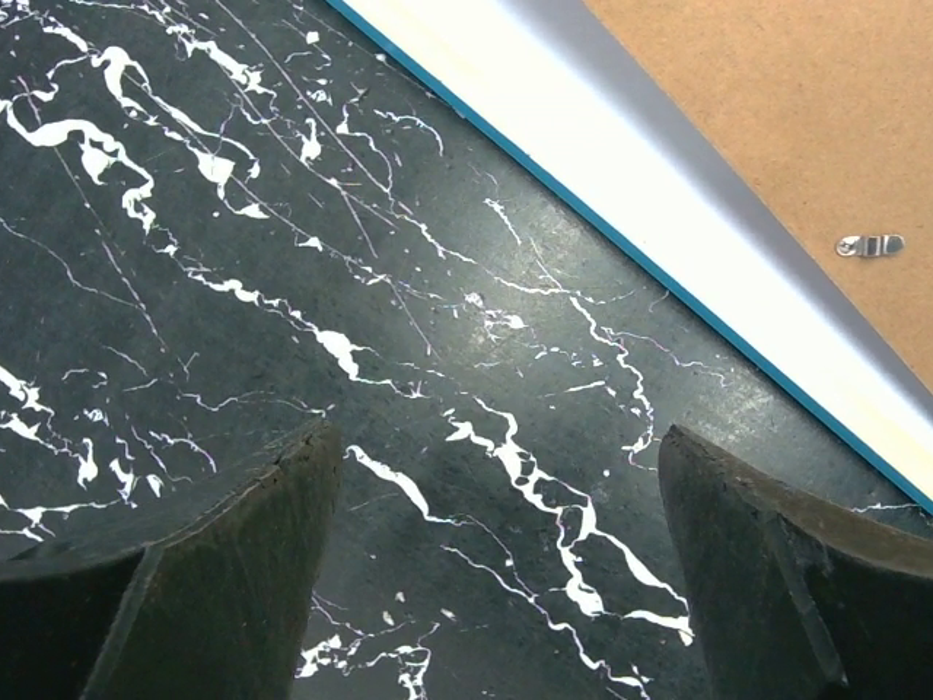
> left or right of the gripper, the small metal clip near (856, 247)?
right
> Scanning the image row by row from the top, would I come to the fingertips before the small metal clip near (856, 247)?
no
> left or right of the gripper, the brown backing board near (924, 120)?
right
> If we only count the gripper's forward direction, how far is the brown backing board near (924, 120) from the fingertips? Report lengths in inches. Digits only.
5.1
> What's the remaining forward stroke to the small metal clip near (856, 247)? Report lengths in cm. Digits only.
11.0
